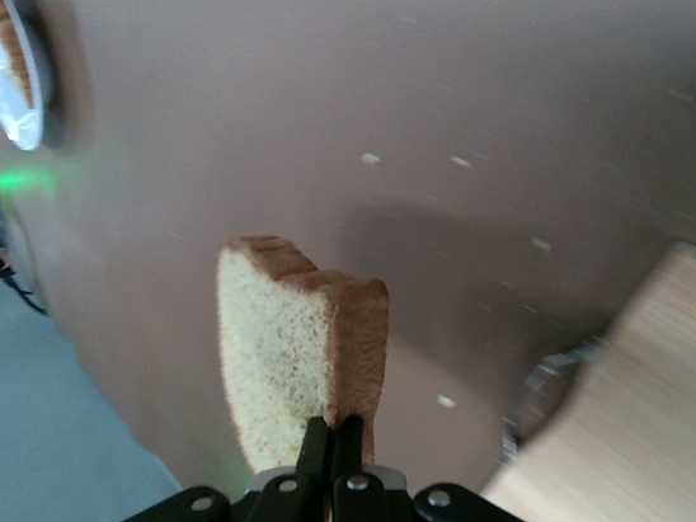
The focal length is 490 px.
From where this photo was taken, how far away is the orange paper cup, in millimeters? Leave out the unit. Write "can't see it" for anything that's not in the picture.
can't see it

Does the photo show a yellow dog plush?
no

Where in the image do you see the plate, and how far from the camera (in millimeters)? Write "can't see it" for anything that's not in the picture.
(x=24, y=116), 660 mm

